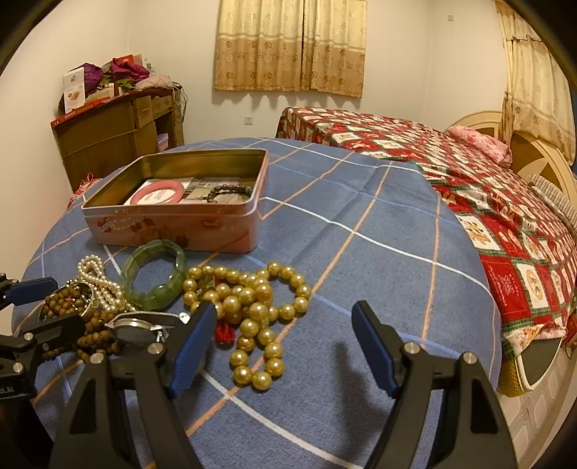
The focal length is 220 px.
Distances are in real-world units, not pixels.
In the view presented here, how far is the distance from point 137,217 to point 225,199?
4.42 inches

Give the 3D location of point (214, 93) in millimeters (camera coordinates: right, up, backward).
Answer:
(-651, 1470, -1696)

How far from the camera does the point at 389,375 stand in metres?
0.062

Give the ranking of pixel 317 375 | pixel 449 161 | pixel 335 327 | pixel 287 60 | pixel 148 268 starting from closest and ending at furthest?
pixel 317 375, pixel 335 327, pixel 148 268, pixel 449 161, pixel 287 60

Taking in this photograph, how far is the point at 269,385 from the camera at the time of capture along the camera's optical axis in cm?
10.2

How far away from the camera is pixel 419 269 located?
0.171 metres

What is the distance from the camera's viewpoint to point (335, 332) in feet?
0.435

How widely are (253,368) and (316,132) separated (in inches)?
32.32

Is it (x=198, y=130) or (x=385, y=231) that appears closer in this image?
(x=385, y=231)

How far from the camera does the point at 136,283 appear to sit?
0.154 metres

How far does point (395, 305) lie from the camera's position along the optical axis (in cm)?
14.6

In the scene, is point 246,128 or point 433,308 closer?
point 433,308

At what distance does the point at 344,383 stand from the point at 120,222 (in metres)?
0.223

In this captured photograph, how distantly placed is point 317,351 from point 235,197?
0.199m

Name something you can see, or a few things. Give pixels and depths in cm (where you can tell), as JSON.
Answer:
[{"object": "gold beads", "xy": [252, 299], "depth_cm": 12.8}, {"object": "watch", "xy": [141, 327], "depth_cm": 10.0}, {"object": "red patterned cover", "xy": [469, 187]}]

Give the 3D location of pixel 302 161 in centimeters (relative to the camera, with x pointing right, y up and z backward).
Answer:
(3.6, 14.6, -36.0)

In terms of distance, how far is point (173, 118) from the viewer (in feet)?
4.797

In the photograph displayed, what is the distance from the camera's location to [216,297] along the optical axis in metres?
0.135
